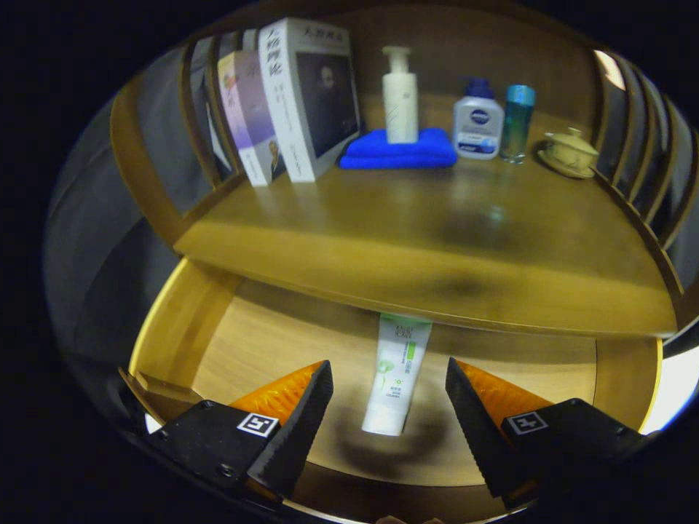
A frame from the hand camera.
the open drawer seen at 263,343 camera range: 0.25 m
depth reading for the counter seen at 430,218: 0.19 m
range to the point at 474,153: 0.24 m
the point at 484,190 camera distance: 0.20 m
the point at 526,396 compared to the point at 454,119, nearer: the point at 526,396
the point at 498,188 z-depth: 0.20 m
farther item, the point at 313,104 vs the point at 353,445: the point at 313,104
